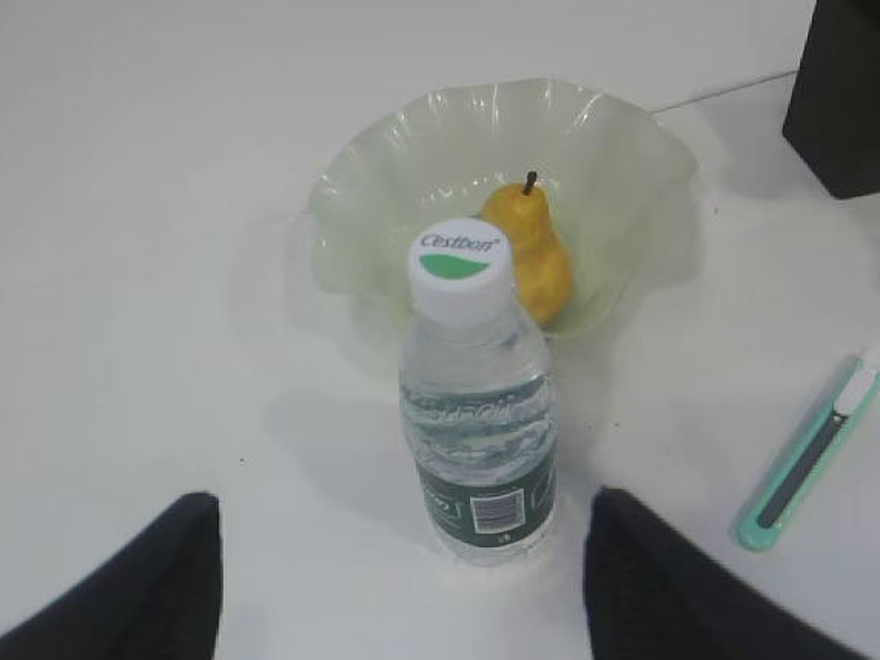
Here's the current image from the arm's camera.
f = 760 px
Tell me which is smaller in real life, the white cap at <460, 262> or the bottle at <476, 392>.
The white cap
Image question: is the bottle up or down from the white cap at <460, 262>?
Down
